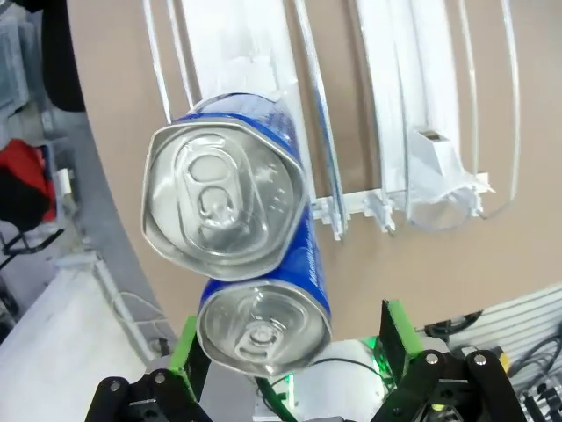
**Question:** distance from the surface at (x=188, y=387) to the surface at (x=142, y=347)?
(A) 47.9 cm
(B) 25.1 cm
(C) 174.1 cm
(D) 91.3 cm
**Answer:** C

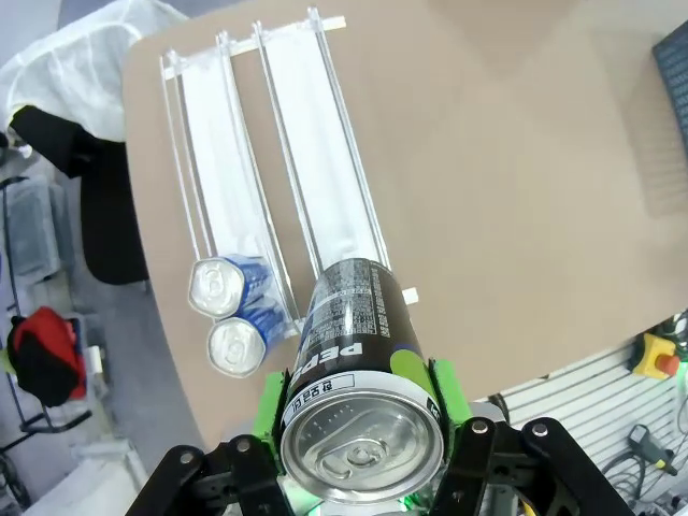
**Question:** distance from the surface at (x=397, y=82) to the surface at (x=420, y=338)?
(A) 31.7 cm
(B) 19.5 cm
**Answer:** A

